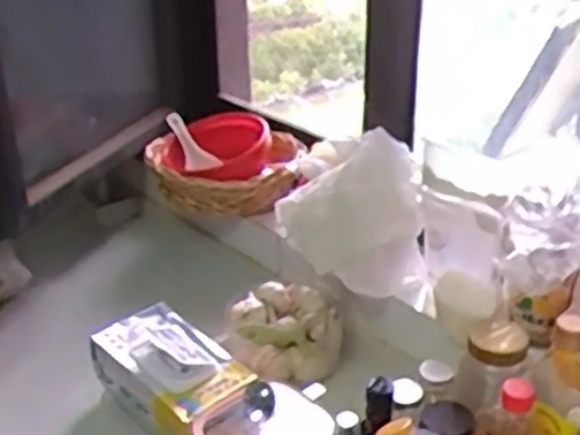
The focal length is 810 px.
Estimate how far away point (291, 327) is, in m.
1.097
